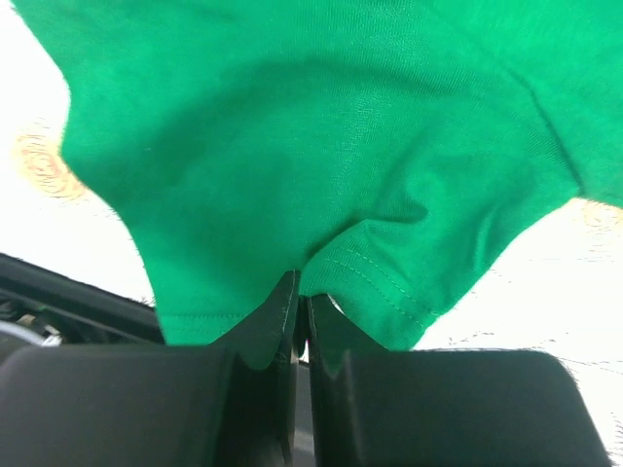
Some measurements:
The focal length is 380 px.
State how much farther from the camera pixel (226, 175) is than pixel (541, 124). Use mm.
The gap is 24 mm.
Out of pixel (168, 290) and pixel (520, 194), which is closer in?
Pretty sure it's pixel (520, 194).
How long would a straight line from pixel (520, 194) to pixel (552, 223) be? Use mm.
The distance is about 18 mm.
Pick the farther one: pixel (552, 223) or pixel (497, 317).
The more distant is pixel (497, 317).
